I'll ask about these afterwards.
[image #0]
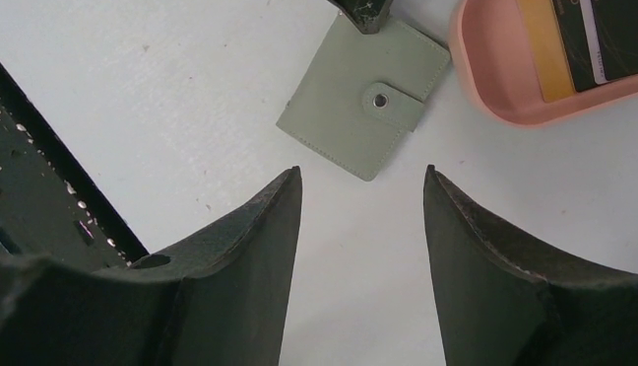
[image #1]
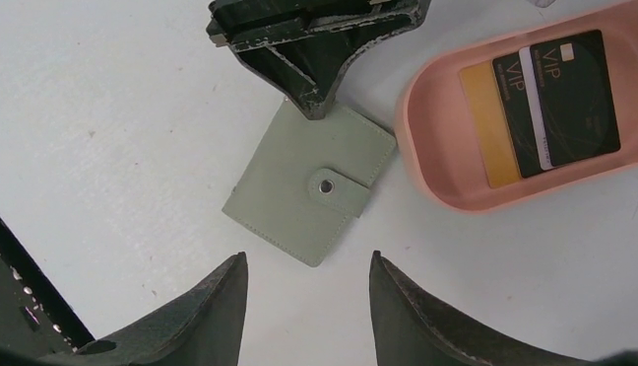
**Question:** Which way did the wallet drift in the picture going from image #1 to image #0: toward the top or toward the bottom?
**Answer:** toward the top

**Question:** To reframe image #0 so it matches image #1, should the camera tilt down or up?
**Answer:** up

